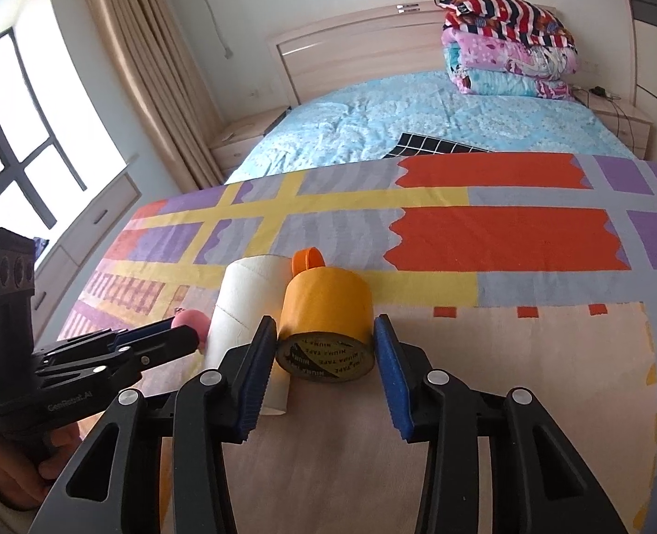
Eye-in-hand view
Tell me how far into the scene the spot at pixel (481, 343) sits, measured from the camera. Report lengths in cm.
13.2 cm
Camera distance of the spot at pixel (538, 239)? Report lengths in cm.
15.5 cm
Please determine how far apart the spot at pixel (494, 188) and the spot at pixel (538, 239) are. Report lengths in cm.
6.3 cm
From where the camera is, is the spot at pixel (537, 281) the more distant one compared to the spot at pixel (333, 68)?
no
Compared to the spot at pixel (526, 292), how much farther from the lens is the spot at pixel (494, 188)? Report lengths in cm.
5.9 cm
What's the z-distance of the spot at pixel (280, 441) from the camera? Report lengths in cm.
13.3 cm
